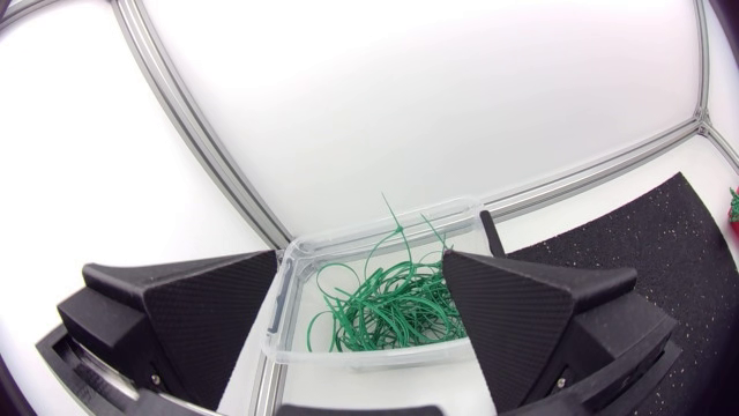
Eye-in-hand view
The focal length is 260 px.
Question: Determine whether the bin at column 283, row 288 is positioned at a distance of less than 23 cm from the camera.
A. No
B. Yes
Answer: A. No

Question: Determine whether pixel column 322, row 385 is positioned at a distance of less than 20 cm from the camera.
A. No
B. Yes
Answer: A. No

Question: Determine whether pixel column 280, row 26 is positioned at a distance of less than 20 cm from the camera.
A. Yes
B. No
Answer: B. No

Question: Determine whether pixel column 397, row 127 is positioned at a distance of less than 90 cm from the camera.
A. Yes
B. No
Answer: A. Yes

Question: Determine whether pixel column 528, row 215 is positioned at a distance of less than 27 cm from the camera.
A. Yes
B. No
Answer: B. No

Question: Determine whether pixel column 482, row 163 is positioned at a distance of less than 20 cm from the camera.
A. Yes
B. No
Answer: B. No

